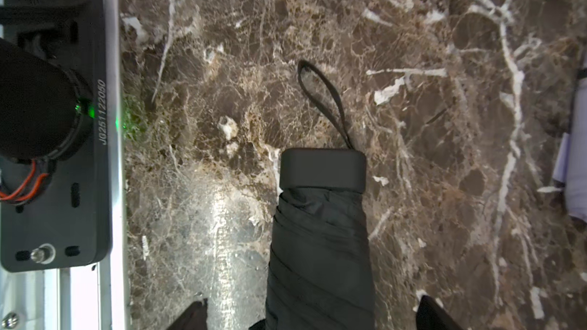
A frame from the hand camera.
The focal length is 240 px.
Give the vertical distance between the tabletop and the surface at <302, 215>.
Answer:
2.8 cm
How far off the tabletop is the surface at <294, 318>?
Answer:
3.2 cm
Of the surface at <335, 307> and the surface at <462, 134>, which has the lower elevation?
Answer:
the surface at <462, 134>
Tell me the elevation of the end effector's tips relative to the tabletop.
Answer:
7.2 cm
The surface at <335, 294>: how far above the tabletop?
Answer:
3.3 cm
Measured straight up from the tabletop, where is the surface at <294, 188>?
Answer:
2.6 cm
